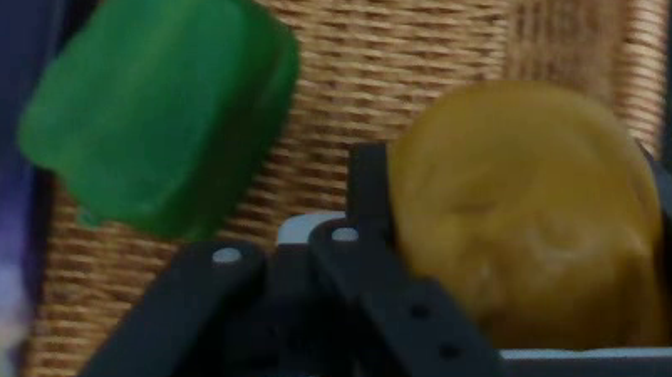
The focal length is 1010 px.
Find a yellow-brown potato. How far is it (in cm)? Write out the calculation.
Pixel: (527, 205)
Edge pixels: (398, 236), (657, 203)
Apparent size = sqrt((657 - 398)^2 + (236 - 203)^2) = 261 px
Real size: about 4.0 cm
Distance from the camera = focal length * real size / apparent size = 1010 * 4.0 / 261 = 15.5 cm
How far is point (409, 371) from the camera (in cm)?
10.5
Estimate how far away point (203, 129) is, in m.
0.27
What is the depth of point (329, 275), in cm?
13.4
